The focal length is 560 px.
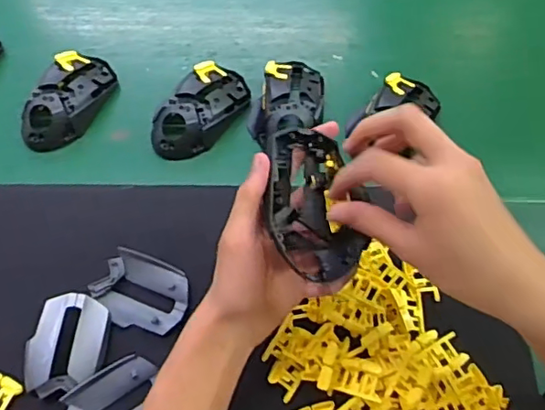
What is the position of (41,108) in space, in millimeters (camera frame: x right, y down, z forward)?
(-229, -96, 552)

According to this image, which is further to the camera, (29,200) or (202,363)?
(29,200)

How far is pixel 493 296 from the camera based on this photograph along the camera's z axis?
13.92 inches

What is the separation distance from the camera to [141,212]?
0.557 metres

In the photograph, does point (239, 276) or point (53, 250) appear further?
point (53, 250)

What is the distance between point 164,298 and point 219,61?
271 mm

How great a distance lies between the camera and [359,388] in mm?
439

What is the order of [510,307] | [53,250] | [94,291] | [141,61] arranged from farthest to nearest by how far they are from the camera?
[141,61] > [53,250] > [94,291] > [510,307]

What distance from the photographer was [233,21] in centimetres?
65.4

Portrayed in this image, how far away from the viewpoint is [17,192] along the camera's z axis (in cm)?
55.1

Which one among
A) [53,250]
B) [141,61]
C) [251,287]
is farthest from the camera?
[141,61]

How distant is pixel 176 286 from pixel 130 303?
0.140 ft

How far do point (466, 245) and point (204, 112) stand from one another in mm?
304

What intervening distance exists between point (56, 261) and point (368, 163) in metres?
0.340

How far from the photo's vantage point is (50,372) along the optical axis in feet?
1.482

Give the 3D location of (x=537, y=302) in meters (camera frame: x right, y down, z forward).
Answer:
(0.158, 0.058, 0.340)

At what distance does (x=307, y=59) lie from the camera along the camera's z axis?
62.4 centimetres

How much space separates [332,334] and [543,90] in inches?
46.87

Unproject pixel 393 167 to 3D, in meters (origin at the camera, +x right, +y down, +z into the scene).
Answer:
(0.075, -0.023, 0.351)

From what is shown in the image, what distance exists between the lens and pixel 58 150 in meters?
0.571

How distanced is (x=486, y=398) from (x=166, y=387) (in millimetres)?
244

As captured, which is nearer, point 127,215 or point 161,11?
point 127,215

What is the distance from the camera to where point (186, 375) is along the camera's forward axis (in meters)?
0.396
